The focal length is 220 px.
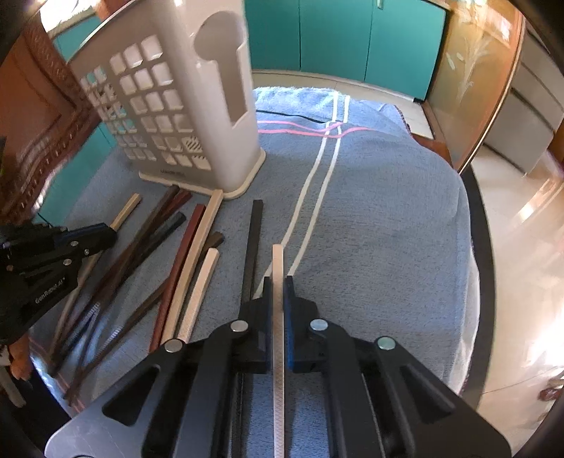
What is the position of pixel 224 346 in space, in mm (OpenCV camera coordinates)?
(-19, 41, 66)

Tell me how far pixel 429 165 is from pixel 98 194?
1.105 ft

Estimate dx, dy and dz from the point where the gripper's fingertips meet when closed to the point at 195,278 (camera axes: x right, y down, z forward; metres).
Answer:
(-0.058, -0.003, 0.009)

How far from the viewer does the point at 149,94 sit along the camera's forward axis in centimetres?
9.2

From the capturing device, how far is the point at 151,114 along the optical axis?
10.8 cm

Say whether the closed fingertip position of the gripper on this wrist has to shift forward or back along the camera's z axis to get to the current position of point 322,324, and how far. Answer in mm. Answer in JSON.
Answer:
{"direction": "back", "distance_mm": 50}

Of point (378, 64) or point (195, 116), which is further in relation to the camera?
point (378, 64)

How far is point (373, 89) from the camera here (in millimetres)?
1116

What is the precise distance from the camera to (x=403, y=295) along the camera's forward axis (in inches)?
4.52

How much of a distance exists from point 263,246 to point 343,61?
4.700 feet

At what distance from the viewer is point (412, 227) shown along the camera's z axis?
0.13 metres

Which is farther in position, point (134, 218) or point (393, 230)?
point (134, 218)

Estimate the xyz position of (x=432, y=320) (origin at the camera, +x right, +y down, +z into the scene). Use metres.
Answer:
(0.098, 0.058, 0.103)

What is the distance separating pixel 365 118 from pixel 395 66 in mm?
1296

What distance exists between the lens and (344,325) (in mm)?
112

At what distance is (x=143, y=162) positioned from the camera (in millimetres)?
165

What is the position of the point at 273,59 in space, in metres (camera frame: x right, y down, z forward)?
(-0.029, -1.145, 1.131)

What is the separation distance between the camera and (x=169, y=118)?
110mm

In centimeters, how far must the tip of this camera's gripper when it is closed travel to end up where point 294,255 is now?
2.4

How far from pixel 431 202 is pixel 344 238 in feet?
0.26

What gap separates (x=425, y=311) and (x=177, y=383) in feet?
0.45

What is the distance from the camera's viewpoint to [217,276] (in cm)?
13.7

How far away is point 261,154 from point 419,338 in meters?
0.18

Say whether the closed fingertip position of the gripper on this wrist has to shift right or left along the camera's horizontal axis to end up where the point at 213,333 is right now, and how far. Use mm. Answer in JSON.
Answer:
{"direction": "left", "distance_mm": 26}

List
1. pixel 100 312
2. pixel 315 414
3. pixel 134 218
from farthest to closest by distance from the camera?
pixel 134 218
pixel 100 312
pixel 315 414

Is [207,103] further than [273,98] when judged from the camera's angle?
No

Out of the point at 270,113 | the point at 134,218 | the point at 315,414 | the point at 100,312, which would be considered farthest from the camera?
the point at 270,113
